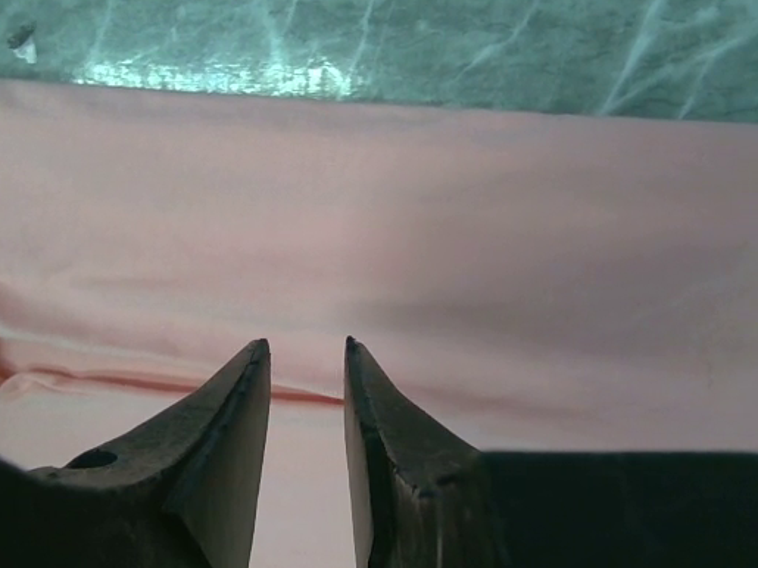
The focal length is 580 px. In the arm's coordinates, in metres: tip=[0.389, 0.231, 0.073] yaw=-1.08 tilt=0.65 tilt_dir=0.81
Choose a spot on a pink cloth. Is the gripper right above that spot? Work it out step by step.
Pink cloth: at (64, 250)
Where the gripper would land: (350, 295)
Error right in the picture: about -0.112 m
Error up in the picture: about 0.012 m
Picture right, in the arm's axes = (cos(yaw), sin(yaw)) = (cos(-1.08), sin(-1.08)) = (0.471, -0.882)
Picture up, in the arm's axes = (-sin(yaw), cos(yaw)) = (0.882, 0.471)
Move = error right * picture right + error up * picture up = -0.112 * (0.471, -0.882) + 0.012 * (0.882, 0.471) = (-0.042, 0.104) m
New position = tip + move = (0.389, 0.231) + (-0.042, 0.104) = (0.347, 0.335) m
Distance to move = sqrt((-0.042)^2 + 0.104^2) = 0.112 m
Lined up (within 0.02 m)? 0.112 >= 0.02, so no
